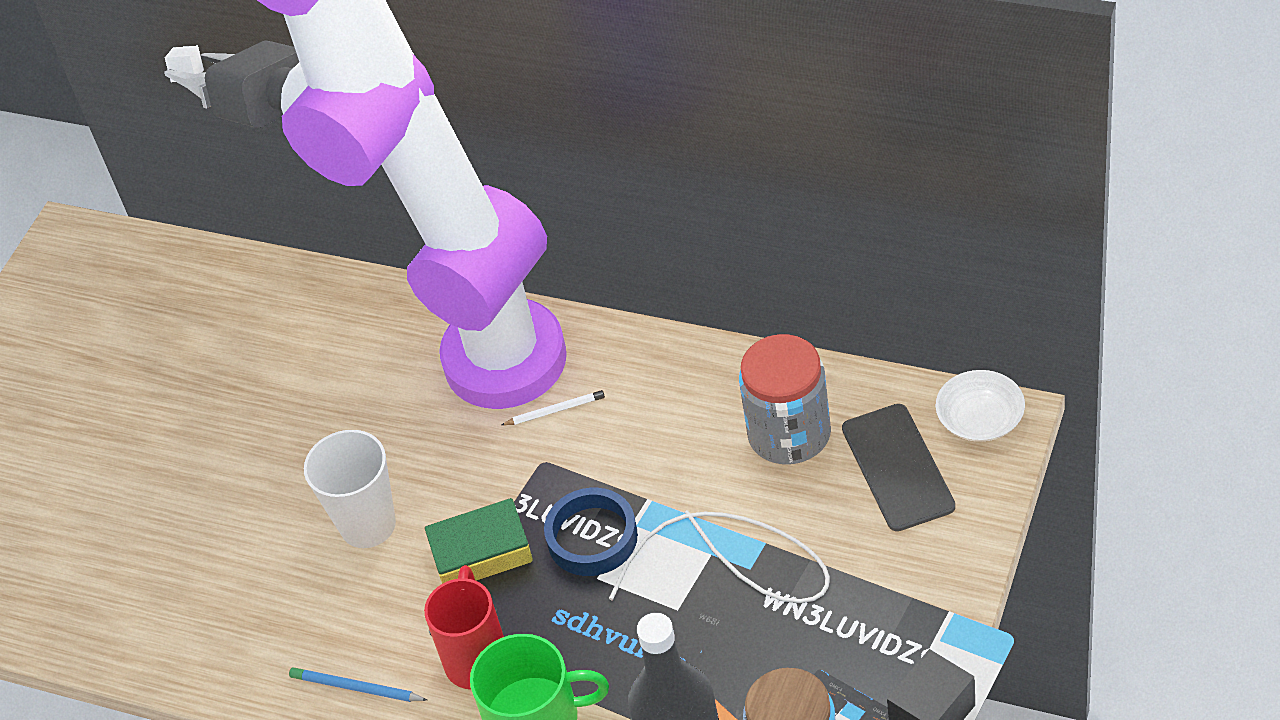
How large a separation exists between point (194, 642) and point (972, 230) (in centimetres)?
92.0

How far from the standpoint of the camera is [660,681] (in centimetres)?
200.6

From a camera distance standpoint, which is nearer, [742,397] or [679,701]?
[679,701]

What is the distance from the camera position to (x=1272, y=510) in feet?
11.03

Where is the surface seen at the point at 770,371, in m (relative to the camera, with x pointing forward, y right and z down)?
(2.363, 0.132, 0.012)

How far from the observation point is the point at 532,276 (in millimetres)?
2825

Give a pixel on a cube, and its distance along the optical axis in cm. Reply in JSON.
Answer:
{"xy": [184, 60], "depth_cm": 243.6}

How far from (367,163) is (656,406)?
1.491 feet

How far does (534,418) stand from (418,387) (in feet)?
0.47

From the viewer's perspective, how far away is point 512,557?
2.38m

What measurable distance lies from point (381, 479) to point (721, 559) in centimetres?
35.3

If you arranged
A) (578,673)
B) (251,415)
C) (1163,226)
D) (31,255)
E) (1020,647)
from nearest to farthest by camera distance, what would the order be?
(578,673)
(251,415)
(31,255)
(1020,647)
(1163,226)

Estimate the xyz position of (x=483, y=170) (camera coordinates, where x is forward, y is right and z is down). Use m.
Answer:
(2.697, -0.181, -0.219)

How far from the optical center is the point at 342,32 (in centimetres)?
218.9

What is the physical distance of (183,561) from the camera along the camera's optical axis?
245.5 centimetres

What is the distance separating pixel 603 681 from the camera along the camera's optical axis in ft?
7.31

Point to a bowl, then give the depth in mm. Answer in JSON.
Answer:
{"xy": [980, 405], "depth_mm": 2444}

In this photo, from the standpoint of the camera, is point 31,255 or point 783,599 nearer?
point 783,599

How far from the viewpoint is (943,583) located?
231.6cm
